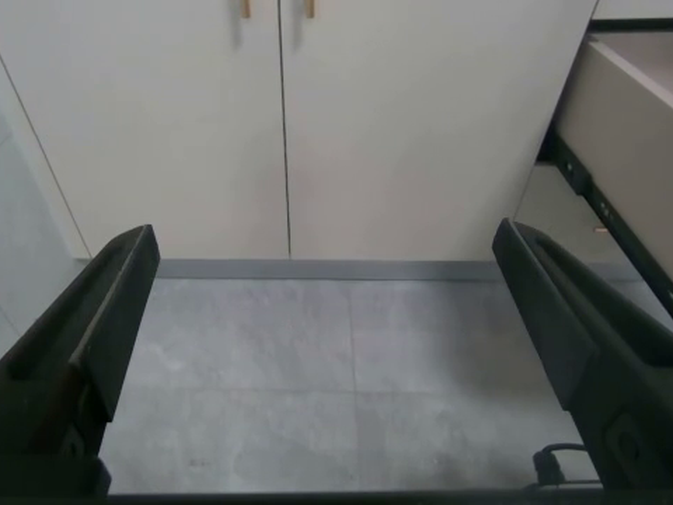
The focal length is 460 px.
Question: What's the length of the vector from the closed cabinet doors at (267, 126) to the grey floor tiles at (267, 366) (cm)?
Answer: The closed cabinet doors at (267, 126) and the grey floor tiles at (267, 366) sit about 43.5 cm from each other.

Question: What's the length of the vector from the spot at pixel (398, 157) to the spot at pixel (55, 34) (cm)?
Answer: The spot at pixel (398, 157) and the spot at pixel (55, 34) sit about 52.7 cm from each other.

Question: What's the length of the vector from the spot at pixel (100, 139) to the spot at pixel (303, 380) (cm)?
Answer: The spot at pixel (100, 139) and the spot at pixel (303, 380) sit about 53.9 cm from each other.

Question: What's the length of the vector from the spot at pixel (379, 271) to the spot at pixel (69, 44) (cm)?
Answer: The spot at pixel (379, 271) and the spot at pixel (69, 44) sit about 70.1 cm from each other.

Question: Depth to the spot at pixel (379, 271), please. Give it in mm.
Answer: The range from the camera to the spot at pixel (379, 271) is 1006 mm.

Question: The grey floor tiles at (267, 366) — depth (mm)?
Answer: The depth of the grey floor tiles at (267, 366) is 842 mm.

